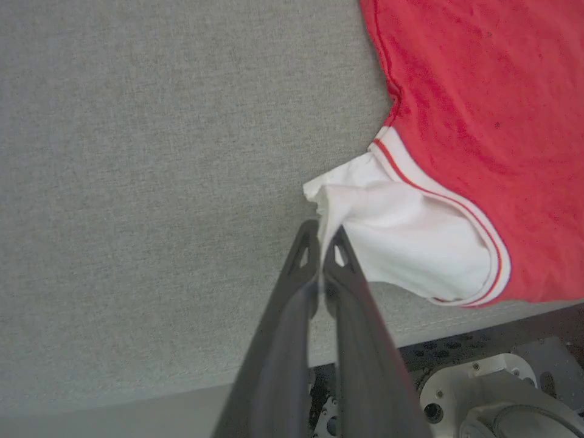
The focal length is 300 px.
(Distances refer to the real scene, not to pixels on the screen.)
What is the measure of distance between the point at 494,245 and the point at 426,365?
1.115 ft

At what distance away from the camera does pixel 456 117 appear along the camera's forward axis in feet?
0.613

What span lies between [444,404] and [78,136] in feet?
1.713

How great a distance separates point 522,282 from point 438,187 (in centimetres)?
8.3

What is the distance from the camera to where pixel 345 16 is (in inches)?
7.42

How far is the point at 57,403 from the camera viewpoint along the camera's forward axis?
204 millimetres

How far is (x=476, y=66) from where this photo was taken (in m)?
0.190

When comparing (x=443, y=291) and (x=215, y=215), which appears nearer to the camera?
(x=443, y=291)

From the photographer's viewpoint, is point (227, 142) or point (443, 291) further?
point (227, 142)

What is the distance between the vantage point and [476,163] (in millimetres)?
190

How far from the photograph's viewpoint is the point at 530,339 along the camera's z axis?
0.439 m

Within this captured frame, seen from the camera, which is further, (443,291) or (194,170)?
(194,170)

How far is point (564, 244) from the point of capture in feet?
0.613

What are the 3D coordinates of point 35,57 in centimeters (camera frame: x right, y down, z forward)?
(-16.7, -10.5, 19.0)

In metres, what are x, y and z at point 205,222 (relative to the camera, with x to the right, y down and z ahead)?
(-0.054, 0.002, 0.191)

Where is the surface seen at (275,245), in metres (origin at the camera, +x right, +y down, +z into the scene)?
(-0.011, 0.017, 0.193)

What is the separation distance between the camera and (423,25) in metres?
0.187

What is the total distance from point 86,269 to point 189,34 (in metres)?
0.164

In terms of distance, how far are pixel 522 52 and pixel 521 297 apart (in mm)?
172

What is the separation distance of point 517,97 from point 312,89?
0.144m

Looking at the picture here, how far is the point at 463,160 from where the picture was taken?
0.189 metres
